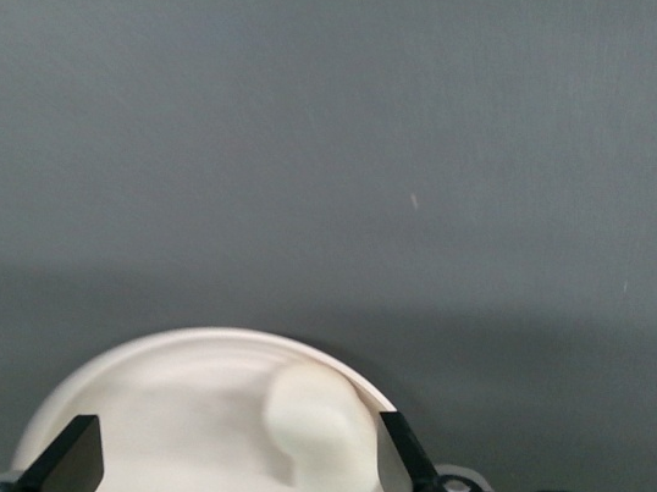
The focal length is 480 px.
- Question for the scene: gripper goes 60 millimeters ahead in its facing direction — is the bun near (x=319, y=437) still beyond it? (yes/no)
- no
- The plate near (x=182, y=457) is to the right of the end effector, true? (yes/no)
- no
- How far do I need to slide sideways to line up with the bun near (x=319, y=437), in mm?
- 31 millimeters right
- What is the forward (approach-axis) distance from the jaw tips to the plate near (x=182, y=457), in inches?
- 2.9 inches
